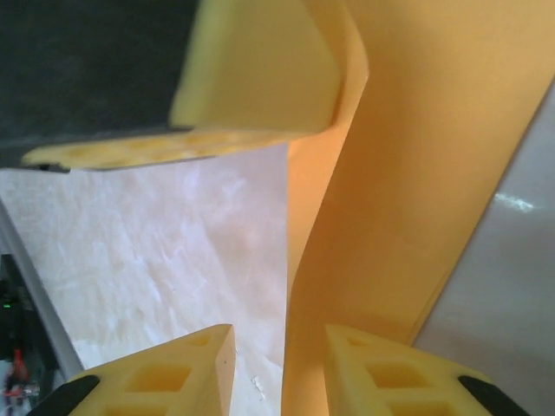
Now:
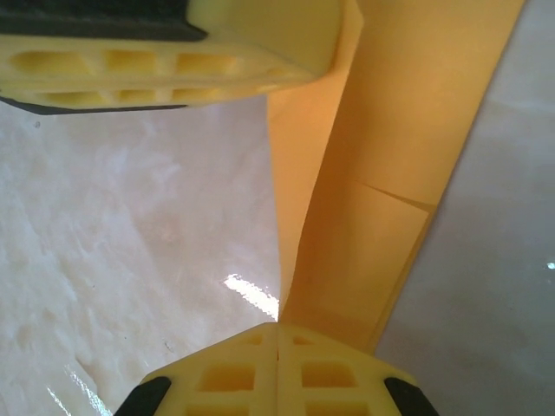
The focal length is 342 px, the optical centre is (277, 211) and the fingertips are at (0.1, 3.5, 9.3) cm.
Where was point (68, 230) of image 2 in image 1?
[154, 238]
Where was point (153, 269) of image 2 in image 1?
[222, 275]
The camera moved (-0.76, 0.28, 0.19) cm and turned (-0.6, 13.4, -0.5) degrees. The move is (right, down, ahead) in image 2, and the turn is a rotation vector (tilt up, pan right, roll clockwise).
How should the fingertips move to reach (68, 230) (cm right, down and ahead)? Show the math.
In image 1: (154, 238)
Lens distortion: small, but the shift is too small to rely on once the turn is undone
Depth ~ 16.5 cm
Right of the camera = (x - centre x) * depth / focal length = (68 - 277) * 16.5 / 342 = -10.1 cm
Down from the camera = (y - centre y) * depth / focal length = (230 - 211) * 16.5 / 342 = 0.9 cm
From the fingertips = (right, down, depth) - fingertips = (-10.1, 0.9, 16.5) - (0.1, 3.5, 9.3) = (-10.2, -2.6, 7.2) cm
Between the fingers? no
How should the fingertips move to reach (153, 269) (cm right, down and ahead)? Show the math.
In image 1: (222, 275)
Lens distortion: small
With the camera's turn undone = (222, 275) rotated by (0.6, -13.4, 0.5) degrees = (135, 275)
Parallax in x = 135 - 153 = -18 px
Pixels from centre = 135 - 277 = -142 px
Depth = (focal length * move right - pixels from centre * move ahead) / parallax = (342 * (-0.76) - (-142) * 0.19) / (-18) = (-259.92 - (-26.98)) / (-18) = -232.94 / (-18) = 12.9 cm
Right of the camera = (x - centre x) * depth / focal length = (153 - 277) * 12.9 / 342 = -4.7 cm
Down from the camera = (y - centre y) * depth / focal length = (269 - 211) * 12.9 / 342 = 2.2 cm
From the fingertips = (right, down, depth) - fingertips = (-4.7, 2.2, 12.9) - (0.1, 3.5, 9.3) = (-4.8, -1.3, 3.6) cm
Between the fingers? no
